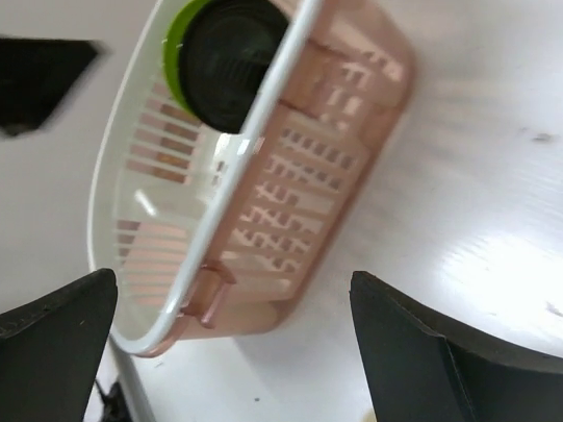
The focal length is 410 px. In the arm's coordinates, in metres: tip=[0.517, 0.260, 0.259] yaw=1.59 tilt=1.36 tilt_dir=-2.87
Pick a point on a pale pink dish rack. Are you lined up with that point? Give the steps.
Pale pink dish rack: pixel (213, 224)
Spot straight below the gripper: (491, 332)
Gap right in the picture ≈ -0.115 m
Gap up in the picture ≈ 0.074 m
Picture right, in the arm's axes = (cos(yaw), sin(yaw)) = (cos(1.59), sin(1.59)) = (-0.019, 1.000)
Picture up, in the arm's axes = (-sin(yaw), cos(yaw)) = (-1.000, -0.019)
Move = gap right * picture right + gap up * picture up = -0.115 * (-0.019, 1.000) + 0.074 * (-1.000, -0.019) = (-0.072, -0.116) m
Target = tip + move = (0.517, 0.260) + (-0.072, -0.116) = (0.445, 0.144) m
Distance to move = sqrt((-0.072)^2 + (-0.116)^2) = 0.137 m
Lined up (within 0.02 m)? 0.137 >= 0.02, so no
